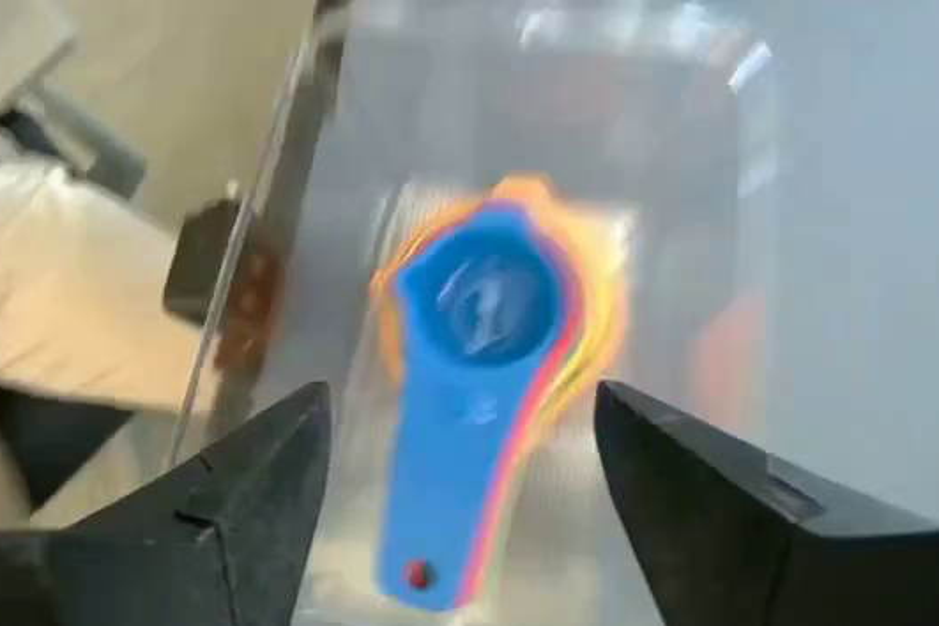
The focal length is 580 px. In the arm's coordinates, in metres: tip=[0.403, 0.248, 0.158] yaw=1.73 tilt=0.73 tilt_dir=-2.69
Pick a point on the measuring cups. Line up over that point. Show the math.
Measuring cups: at (483, 303)
Where the gripper would land: (518, 459)
Gap right in the picture ≈ -0.009 m
Gap up in the picture ≈ 0.053 m
Picture right, in the arm's axes = (cos(yaw), sin(yaw)) = (cos(1.73), sin(1.73)) = (-0.159, 0.987)
Picture up, in the arm's axes = (-sin(yaw), cos(yaw)) = (-0.987, -0.159)
Move = gap right × picture right + gap up × picture up = -0.009 × (-0.159, 0.987) + 0.053 × (-0.987, -0.159) = (-0.051, -0.017) m
Target = tip + move = (0.403, 0.248) + (-0.051, -0.017) = (0.352, 0.231) m
Distance to move = √((-0.051)² + (-0.017)²) = 0.054 m
Lined up to begin with (within 0.02 m)? 0.054 ≥ 0.02, so no
